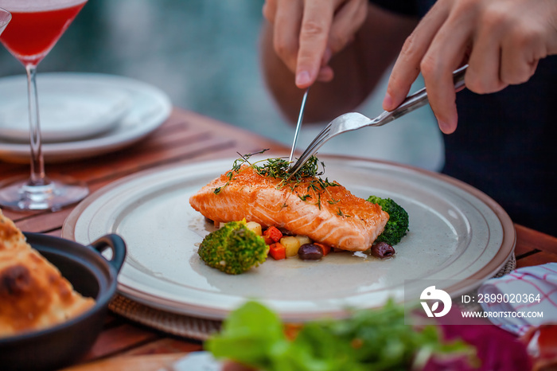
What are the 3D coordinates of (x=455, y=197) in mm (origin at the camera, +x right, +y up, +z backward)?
(792, -52, -2510)

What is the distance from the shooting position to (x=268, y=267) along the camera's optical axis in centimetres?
200

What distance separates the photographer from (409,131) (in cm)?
912

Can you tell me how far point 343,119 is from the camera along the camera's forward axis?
233cm

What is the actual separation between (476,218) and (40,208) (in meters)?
1.92

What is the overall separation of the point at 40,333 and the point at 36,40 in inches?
69.4

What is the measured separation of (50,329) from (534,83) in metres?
3.03

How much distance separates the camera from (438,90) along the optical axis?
203cm

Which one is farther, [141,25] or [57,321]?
[141,25]

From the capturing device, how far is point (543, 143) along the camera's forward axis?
10.9 ft

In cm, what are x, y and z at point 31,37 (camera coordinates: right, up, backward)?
(-110, 66, -250)

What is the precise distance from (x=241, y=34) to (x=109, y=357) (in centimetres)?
1128

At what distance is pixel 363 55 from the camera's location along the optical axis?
4.35m

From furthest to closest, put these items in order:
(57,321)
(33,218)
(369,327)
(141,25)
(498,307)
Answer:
(141,25)
(33,218)
(498,307)
(57,321)
(369,327)

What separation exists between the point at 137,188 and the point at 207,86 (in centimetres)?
843

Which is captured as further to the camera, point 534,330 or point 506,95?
point 506,95

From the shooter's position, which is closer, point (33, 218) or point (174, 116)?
point (33, 218)

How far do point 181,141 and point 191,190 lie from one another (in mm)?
869

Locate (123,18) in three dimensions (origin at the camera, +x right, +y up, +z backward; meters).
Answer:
(-3.31, 3.56, -12.00)

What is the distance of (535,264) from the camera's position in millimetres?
2100

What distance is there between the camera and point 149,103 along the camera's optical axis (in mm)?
3748

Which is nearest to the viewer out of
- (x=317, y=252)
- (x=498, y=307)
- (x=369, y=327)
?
(x=369, y=327)

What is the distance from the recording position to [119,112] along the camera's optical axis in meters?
3.38
